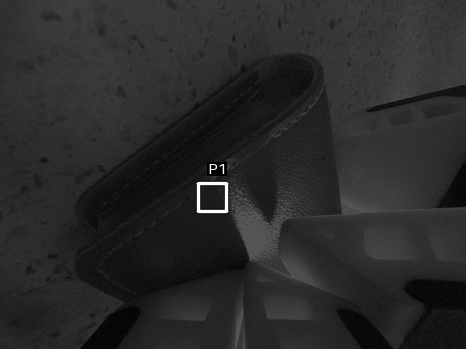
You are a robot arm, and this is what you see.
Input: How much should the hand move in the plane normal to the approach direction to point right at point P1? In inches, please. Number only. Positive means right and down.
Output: (-0.2, -1.5)
